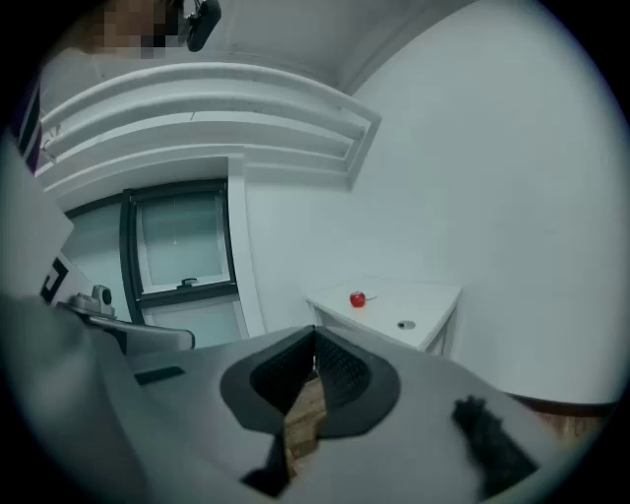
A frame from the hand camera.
Query: please estimate depth for the spot at pixel [238, 367]
[1] 5.5 cm
[2] 11.6 cm
Result: 1
Query: Who is nearer to the camera, the spot at pixel [324, 208] or the spot at pixel [258, 332]?
[1] the spot at pixel [258, 332]
[2] the spot at pixel [324, 208]
Result: 1
Query: Any idea how far the spot at pixel [258, 332] is from the spot at pixel [434, 244]?
[1] 264.2 cm
[2] 1242.9 cm
[3] 121.8 cm
[4] 573.0 cm
Result: 3
Query: i need the depth for the spot at pixel [370, 242]
[1] 65.6 cm
[2] 226.1 cm
[3] 420.0 cm
[4] 121.8 cm
Result: 4
Query: Taking depth into account, what's the distance between the spot at pixel [370, 242] and the spot at pixel [305, 235]?
[1] 39.0 cm
[2] 55.7 cm
[3] 27.3 cm
[4] 79.5 cm
Result: 2
Query: More than 200 cm between the camera and the spot at pixel [388, 252]?
[1] No
[2] Yes
Result: 1
Query: Find how much deeper the spot at pixel [305, 235] is than the spot at pixel [434, 244] in this image.
[1] 32.5 cm
[2] 15.2 cm
Result: 1
Query: what is distance between the spot at pixel [238, 367] and the spot at pixel [324, 208]
[1] 230.0 cm
[2] 438.4 cm
[3] 835.5 cm
[4] 120.7 cm
Result: 4
